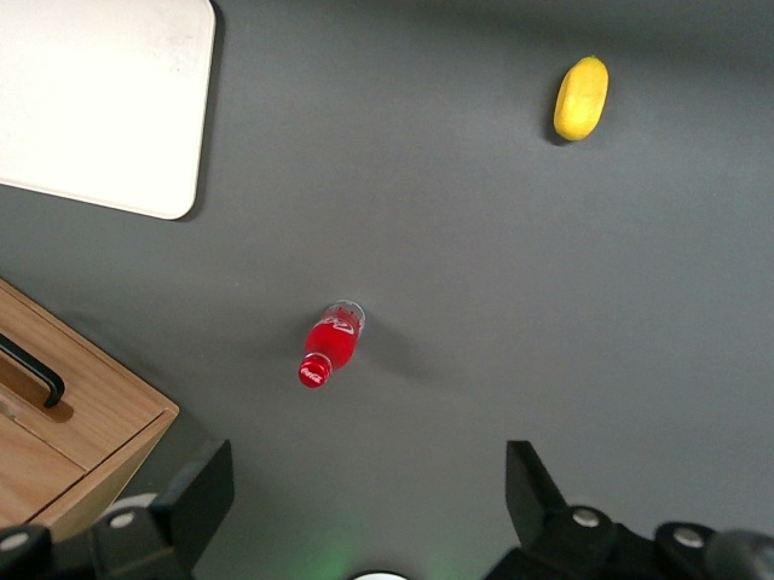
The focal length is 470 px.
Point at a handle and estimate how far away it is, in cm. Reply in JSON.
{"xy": [9, 347], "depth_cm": 50.0}
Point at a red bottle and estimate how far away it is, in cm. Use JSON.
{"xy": [331, 341], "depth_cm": 48.4}
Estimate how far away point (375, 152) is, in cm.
56.9
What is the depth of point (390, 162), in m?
0.571
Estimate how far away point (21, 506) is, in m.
0.412
